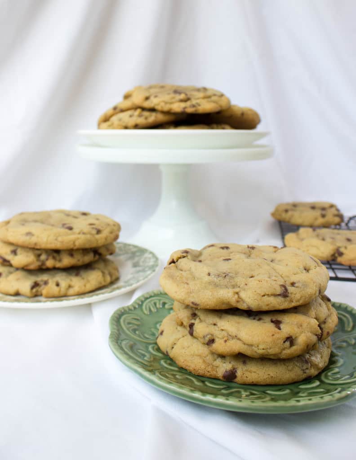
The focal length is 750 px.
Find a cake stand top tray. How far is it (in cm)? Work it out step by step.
Position in the image: (173, 146)
Endpoints: (77, 146), (272, 148)
Apparent size = √((272 - 77)² + (148 - 146)²) = 195 px
Physical size ≈ 19.0 cm
Distance = focal length × physical size / apparent size = 750 × 19.0 / 195 = 73.1 cm
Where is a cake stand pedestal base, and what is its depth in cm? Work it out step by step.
Position in the image: (174, 217)
Endpoints: (166, 257), (180, 164)
Apparent size = √((180 - 166)² + (257 - 164)²) = 94 px
Physical size ≈ 10.2 cm
Distance = focal length × physical size / apparent size = 750 × 10.2 / 94 = 81.4 cm
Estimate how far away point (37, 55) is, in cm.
91.0
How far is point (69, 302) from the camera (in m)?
0.629
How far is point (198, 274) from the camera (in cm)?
53.4
